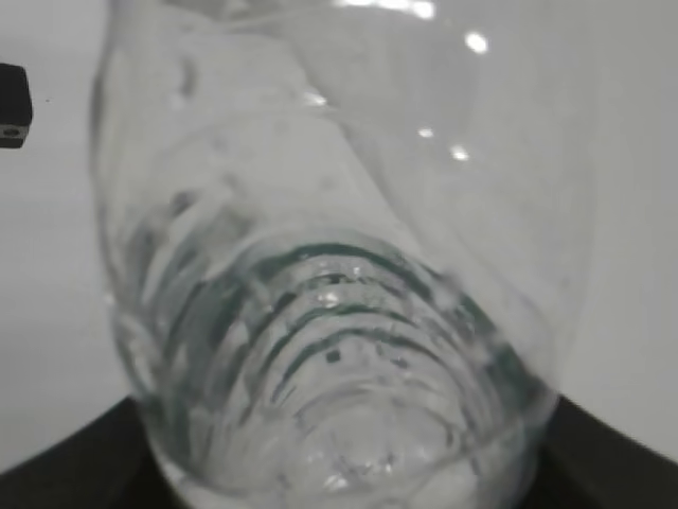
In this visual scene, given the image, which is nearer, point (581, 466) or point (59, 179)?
point (581, 466)

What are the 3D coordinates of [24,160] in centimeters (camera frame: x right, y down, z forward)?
(-22.8, -5.3, 37.7)

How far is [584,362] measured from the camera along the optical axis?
18.56 inches

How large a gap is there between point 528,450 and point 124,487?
0.179 ft

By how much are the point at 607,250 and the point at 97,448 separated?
0.466m

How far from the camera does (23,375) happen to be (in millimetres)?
296

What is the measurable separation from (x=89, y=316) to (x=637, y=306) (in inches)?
16.67

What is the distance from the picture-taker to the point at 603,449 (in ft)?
0.233

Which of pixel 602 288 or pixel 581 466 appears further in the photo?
pixel 602 288

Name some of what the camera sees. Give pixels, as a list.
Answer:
- small black block [10,105]

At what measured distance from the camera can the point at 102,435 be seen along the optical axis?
0.250 feet

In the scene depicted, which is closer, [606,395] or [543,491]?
[543,491]

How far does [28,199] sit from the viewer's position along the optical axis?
0.367 meters

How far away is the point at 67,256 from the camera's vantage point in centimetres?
36.2

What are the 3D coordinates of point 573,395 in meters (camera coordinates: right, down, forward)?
(0.211, 0.146, 0.478)

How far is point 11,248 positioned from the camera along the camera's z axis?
347 mm

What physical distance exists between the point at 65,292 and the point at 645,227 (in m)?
0.444

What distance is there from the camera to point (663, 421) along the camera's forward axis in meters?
0.425
